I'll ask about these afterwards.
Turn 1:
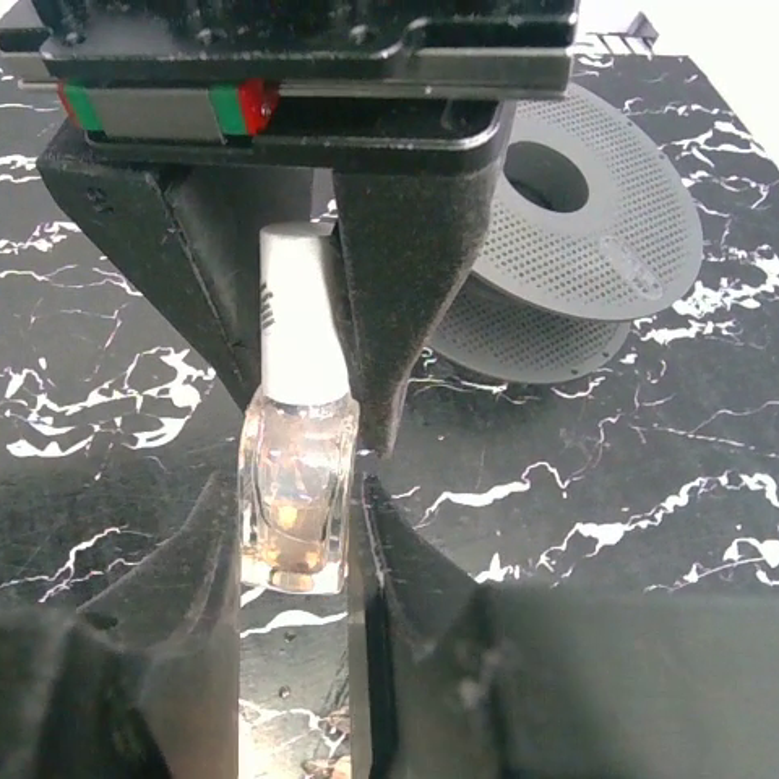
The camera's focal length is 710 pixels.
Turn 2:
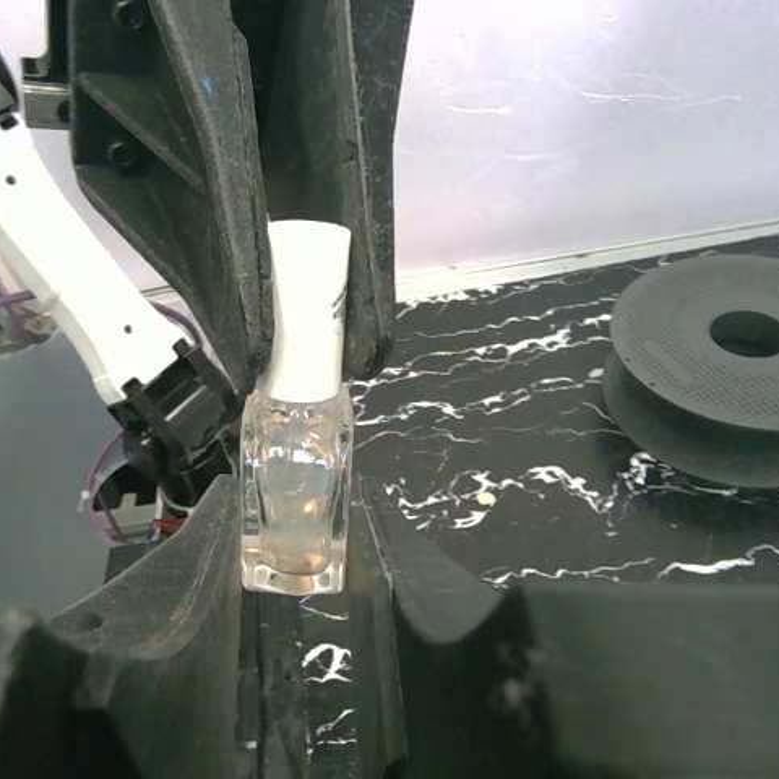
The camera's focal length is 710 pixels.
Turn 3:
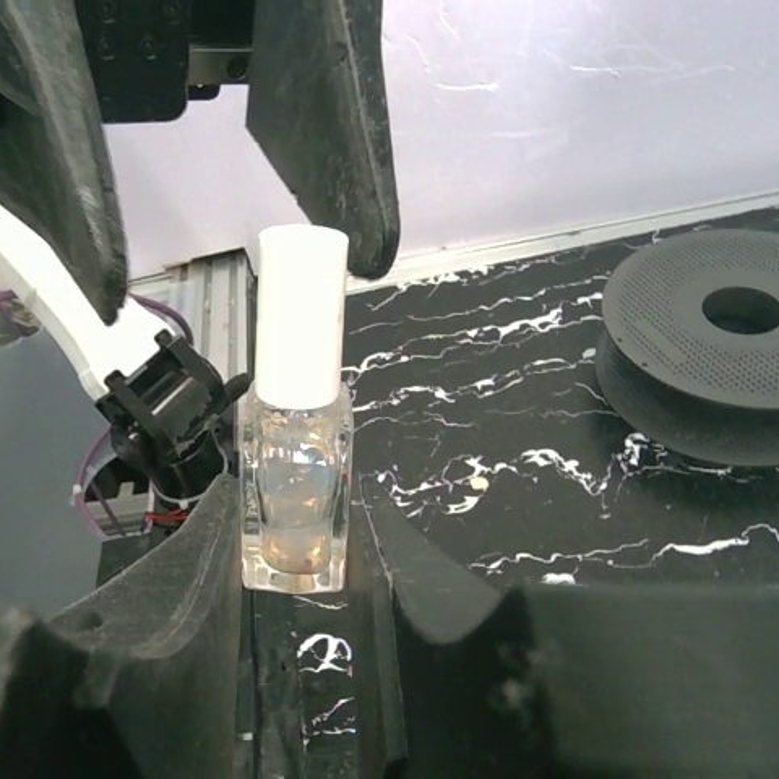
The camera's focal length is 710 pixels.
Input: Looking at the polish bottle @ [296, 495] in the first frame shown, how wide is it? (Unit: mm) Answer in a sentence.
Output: The physical width of the polish bottle @ [296, 495] in the first frame shown comes out to 21 mm.
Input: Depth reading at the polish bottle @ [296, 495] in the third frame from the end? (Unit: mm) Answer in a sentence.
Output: From the look of it, the polish bottle @ [296, 495] in the third frame from the end is 126 mm from the camera.
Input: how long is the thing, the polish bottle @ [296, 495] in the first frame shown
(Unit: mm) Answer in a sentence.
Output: The longest visible dimension of the polish bottle @ [296, 495] in the first frame shown is 67 mm.
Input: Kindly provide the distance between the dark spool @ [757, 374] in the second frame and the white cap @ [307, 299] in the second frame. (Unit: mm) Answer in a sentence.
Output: The vector from the dark spool @ [757, 374] in the second frame to the white cap @ [307, 299] in the second frame has a length of 501 mm.
